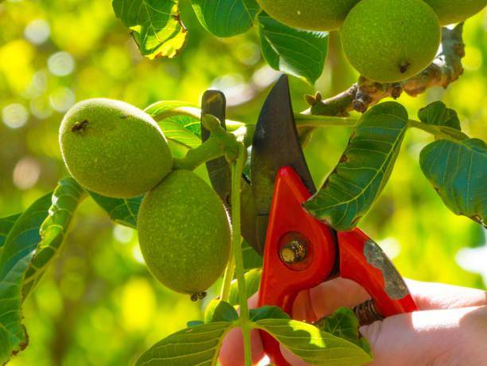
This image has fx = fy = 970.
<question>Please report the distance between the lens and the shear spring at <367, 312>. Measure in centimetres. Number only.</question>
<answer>39.6</answer>
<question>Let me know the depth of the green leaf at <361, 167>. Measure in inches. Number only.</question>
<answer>13.9</answer>
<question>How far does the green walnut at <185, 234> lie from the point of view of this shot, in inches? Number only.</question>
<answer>13.7</answer>
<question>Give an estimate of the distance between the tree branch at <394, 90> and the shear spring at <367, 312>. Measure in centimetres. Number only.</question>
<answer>9.5</answer>
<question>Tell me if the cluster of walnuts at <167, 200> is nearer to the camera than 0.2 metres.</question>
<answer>Nope.</answer>
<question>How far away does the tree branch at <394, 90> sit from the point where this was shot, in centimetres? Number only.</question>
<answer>41.3</answer>
